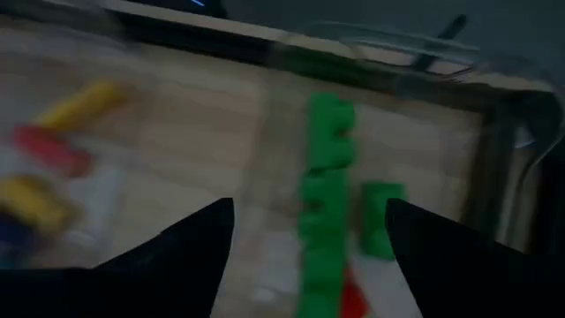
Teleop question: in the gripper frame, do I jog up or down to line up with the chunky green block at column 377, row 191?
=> down
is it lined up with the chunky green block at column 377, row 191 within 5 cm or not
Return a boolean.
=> false
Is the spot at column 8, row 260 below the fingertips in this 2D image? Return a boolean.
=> true
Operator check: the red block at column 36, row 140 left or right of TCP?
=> left
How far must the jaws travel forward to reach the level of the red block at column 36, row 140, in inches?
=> 6.8
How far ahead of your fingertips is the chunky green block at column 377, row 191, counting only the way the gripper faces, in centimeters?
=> 11.2
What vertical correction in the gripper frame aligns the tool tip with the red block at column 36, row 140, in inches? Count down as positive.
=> 1.0
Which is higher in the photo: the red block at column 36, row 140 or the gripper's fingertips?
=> the red block at column 36, row 140
